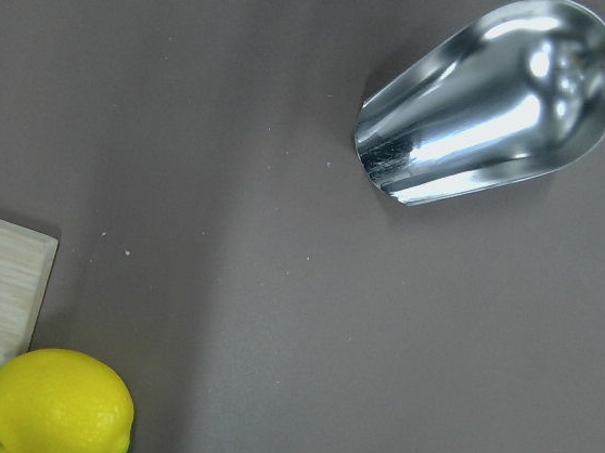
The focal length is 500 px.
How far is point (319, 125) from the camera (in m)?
0.319
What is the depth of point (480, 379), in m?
0.338
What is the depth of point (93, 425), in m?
0.288
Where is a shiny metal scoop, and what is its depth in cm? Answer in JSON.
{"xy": [519, 94], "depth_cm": 29.2}
